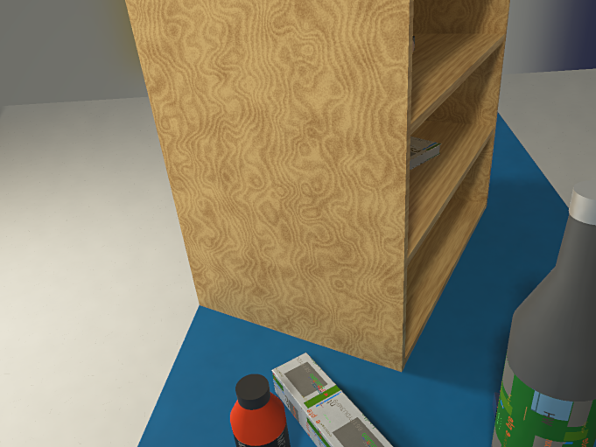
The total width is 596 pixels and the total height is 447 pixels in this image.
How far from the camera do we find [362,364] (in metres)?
0.61

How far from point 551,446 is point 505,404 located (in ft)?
0.14

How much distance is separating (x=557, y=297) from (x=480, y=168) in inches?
22.58

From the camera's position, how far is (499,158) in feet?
3.60

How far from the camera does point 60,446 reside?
143.0cm

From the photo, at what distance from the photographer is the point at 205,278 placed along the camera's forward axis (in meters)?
0.70

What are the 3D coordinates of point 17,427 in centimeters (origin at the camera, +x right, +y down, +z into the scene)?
(-84.9, 61.8, 150.5)

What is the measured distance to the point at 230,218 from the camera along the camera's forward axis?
2.025 feet

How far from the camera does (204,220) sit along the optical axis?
64.5 cm

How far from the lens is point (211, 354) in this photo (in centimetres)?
64.9

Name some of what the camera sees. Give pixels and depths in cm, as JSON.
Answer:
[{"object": "box", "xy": [342, 431], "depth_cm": 48.6}, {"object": "bottle", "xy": [261, 435], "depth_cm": 43.8}]

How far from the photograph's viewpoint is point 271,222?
585mm

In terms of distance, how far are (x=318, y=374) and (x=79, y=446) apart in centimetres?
118.5

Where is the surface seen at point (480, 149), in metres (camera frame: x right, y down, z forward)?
(0.280, -0.114, 0.770)

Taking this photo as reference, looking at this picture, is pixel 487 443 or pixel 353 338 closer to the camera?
pixel 487 443

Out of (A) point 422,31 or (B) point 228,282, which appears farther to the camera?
(A) point 422,31

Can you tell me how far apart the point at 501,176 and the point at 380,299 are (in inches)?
23.41

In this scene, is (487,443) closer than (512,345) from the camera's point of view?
No
